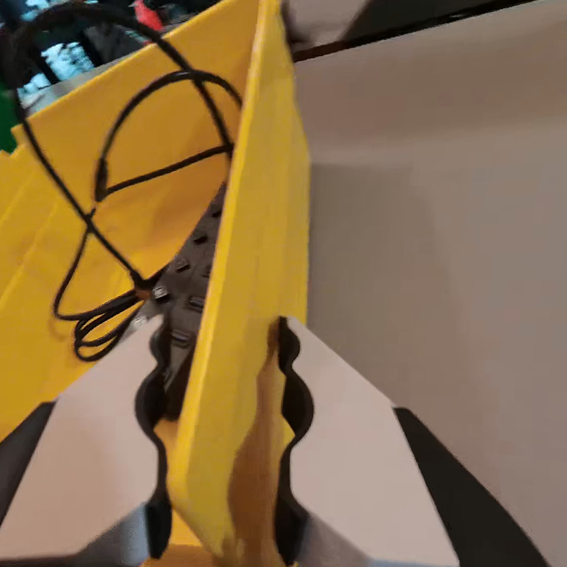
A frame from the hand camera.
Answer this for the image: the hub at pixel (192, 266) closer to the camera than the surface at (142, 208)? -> Yes
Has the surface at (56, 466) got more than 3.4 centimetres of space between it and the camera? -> Yes
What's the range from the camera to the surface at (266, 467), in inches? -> 4.7 inches
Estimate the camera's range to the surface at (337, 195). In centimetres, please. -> 28.4 centimetres
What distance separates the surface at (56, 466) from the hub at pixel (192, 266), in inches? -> 5.5 inches
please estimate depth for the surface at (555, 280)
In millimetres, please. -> 190 millimetres
